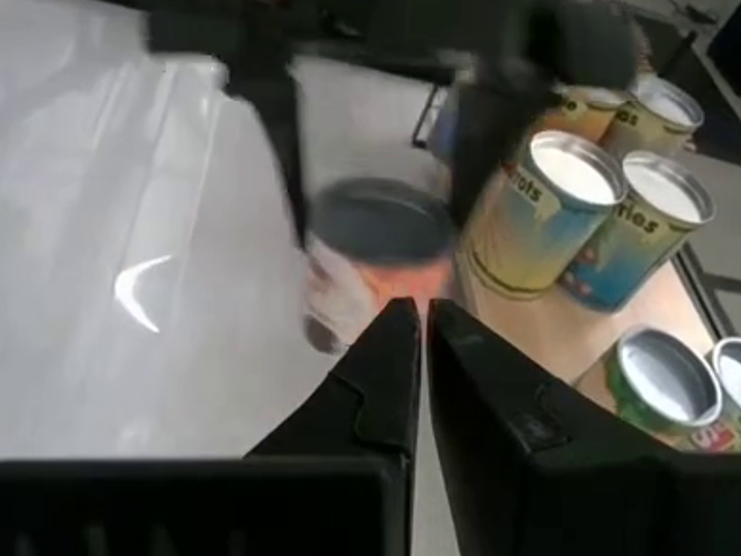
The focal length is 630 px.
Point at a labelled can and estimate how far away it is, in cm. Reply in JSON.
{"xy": [665, 210], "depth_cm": 38.7}
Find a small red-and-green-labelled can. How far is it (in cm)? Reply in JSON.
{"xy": [652, 381], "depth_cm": 34.5}
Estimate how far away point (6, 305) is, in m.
0.367
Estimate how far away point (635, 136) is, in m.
0.497
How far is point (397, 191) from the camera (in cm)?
28.1
